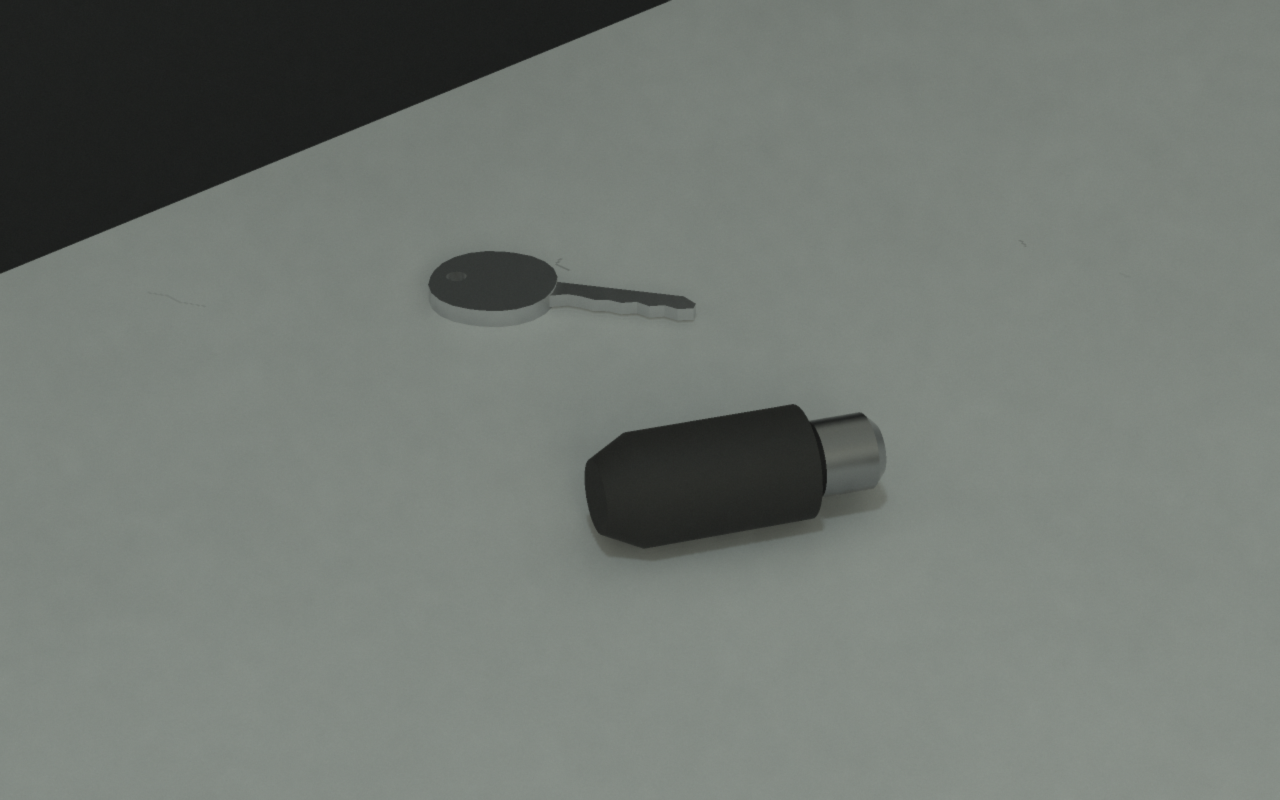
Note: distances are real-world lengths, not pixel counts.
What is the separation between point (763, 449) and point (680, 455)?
0.048ft

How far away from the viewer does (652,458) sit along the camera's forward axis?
1.843ft

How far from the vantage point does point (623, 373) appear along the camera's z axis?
626 millimetres

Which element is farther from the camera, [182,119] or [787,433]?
[182,119]

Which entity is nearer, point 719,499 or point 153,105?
point 719,499

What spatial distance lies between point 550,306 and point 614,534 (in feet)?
0.306

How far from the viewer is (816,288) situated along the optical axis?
25.82 inches

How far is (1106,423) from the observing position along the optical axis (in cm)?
61.0

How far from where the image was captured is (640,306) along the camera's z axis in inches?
25.38

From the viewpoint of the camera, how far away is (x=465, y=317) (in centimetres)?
64.2

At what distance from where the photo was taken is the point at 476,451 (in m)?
0.601

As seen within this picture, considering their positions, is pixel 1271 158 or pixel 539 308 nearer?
pixel 539 308

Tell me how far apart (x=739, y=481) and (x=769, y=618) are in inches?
1.01

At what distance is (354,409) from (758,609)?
0.100m

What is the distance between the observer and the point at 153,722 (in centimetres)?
52.8

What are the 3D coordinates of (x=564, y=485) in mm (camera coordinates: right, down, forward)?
(-14, 15, 591)

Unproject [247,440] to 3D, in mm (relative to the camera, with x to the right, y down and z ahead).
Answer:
(-72, 7, 605)
